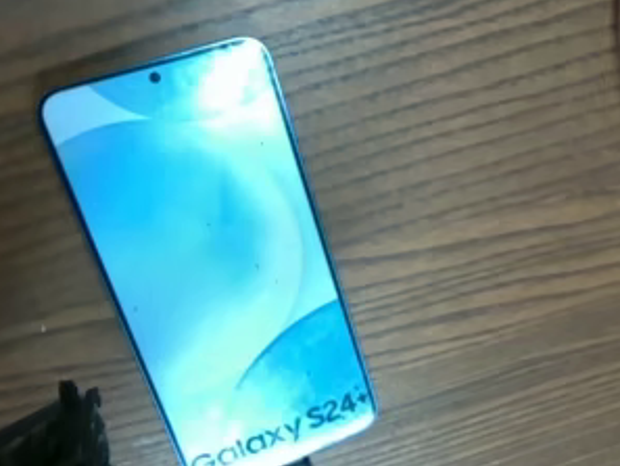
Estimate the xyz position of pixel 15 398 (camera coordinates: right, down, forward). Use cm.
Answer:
(-9.8, 5.6, 25.6)

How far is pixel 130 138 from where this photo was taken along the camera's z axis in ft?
0.76

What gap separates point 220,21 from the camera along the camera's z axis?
23.6cm

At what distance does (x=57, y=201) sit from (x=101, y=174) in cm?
1.9

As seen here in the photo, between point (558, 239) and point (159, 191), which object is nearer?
point (159, 191)

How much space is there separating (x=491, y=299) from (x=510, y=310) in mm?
11

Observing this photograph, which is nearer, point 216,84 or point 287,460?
point 216,84

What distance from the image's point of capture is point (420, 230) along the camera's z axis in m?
0.27

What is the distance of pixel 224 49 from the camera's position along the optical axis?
23.0 cm

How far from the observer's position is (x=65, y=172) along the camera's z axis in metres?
0.23

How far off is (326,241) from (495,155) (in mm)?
77

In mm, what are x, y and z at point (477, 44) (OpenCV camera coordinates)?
(65, -73, 255)

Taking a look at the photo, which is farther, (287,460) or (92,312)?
(287,460)

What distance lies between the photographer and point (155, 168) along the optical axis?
0.775ft

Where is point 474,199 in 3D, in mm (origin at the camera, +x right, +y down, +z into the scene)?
(68, -14, 271)

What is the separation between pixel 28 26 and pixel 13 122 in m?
0.03

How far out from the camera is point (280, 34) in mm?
241

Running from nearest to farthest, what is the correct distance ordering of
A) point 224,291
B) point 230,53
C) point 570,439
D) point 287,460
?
point 230,53, point 224,291, point 287,460, point 570,439

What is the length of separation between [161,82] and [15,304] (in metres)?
0.09

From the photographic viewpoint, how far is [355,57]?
0.812 ft

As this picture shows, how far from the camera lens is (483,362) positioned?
0.953ft

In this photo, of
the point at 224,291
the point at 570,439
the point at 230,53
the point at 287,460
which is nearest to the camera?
the point at 230,53

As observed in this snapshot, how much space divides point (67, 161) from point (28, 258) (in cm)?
3.7
